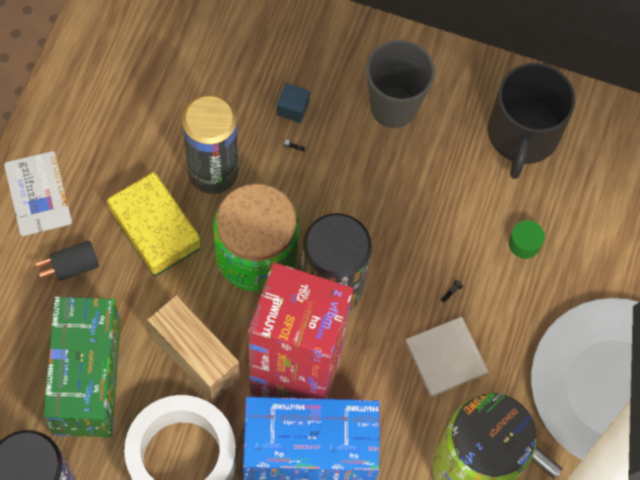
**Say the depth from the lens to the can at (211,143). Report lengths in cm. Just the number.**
143

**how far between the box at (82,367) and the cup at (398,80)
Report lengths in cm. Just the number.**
46

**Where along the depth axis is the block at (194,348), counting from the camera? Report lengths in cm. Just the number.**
142

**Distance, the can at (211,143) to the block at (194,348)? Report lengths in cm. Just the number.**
20

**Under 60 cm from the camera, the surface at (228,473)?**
Nope

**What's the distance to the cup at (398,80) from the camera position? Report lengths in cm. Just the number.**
158

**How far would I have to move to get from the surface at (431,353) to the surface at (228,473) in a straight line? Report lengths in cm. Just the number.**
24

